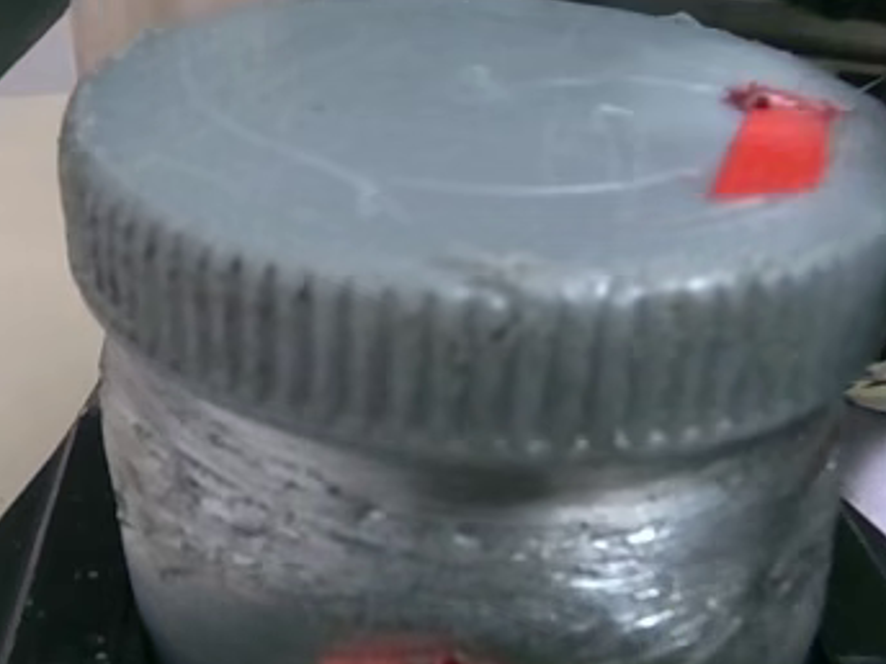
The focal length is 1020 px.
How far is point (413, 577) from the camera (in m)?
0.05
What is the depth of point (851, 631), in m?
0.06
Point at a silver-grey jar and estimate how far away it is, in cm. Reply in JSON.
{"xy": [351, 438], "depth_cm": 5.1}
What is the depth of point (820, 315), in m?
0.05
